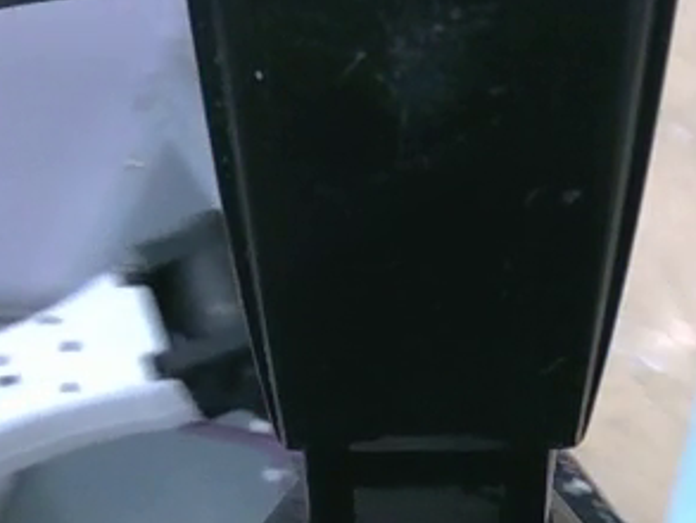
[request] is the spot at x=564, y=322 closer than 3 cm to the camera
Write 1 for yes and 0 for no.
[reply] 0
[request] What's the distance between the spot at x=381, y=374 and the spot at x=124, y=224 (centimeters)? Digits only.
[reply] 72.6
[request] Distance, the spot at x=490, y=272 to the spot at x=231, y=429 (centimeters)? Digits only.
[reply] 59.9
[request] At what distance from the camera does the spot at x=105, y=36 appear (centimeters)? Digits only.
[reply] 71.2
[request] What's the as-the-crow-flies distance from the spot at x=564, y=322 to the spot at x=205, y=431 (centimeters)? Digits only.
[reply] 61.9
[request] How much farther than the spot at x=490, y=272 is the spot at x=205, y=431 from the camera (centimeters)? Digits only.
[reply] 60.4
